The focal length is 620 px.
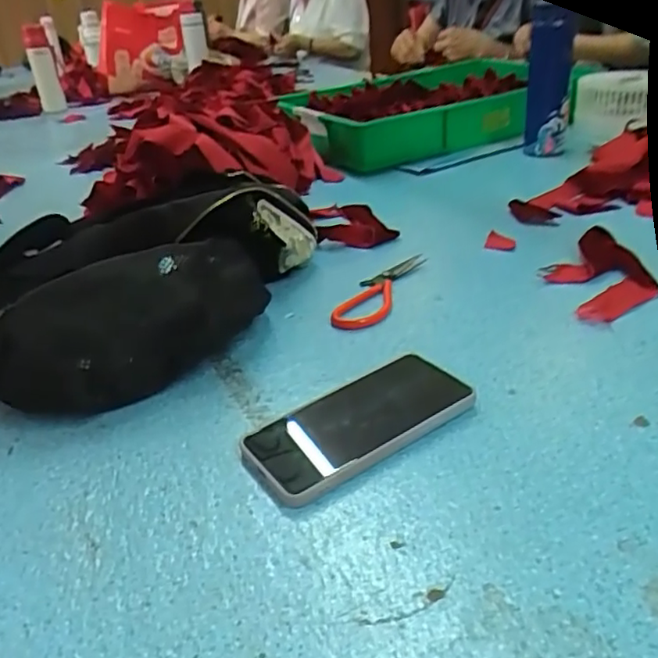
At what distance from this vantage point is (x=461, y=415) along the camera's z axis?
1.461 ft

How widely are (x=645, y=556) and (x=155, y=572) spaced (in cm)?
27.4

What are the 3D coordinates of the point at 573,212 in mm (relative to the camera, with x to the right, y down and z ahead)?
(293, -140, 744)

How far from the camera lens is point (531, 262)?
64.7 cm

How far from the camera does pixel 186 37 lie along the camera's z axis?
5.519 feet

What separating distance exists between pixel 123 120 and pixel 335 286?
1.162m

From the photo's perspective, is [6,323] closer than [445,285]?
Yes

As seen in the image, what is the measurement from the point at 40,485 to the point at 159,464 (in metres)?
0.082

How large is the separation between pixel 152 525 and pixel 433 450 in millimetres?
190

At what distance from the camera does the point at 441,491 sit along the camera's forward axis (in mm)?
388

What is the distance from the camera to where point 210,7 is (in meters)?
2.280

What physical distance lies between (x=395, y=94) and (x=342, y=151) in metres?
0.238

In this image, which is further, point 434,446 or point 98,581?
point 434,446

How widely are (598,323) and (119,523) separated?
0.411 meters

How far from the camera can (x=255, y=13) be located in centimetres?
249.0

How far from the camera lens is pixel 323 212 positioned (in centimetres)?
84.0

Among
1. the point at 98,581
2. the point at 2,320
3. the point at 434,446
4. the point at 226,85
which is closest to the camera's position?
the point at 98,581

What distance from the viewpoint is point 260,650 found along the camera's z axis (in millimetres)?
310

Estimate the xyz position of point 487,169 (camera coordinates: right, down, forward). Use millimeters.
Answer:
(234, -235, 916)

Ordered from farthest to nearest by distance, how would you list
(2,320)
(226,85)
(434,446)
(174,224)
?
(226,85), (174,224), (2,320), (434,446)

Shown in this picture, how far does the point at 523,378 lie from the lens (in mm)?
479

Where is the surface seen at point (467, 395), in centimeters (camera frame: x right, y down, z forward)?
(10.0, 4.8, 44.7)

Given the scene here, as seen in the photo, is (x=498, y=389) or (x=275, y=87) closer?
(x=498, y=389)
